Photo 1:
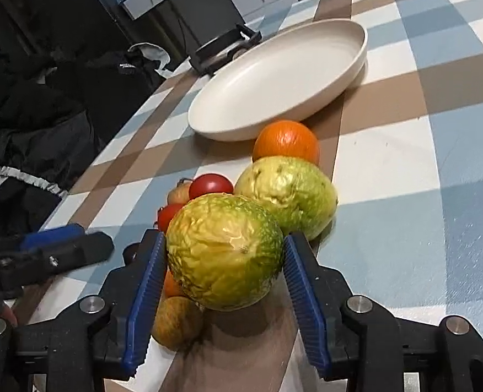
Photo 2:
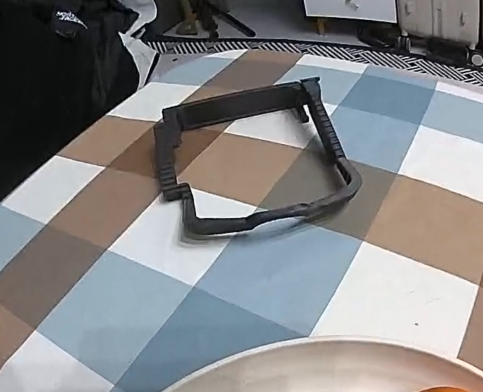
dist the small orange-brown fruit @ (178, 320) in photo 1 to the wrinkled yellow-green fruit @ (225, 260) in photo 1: 7.5 centimetres
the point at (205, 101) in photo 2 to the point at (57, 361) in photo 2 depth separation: 12.3 centimetres
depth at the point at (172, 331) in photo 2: 19.9 centimetres
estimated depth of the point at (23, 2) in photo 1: 199.9 centimetres
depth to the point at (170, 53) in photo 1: 223.4 centimetres
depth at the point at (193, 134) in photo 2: 33.0 centimetres
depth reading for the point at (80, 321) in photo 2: 21.2 centimetres
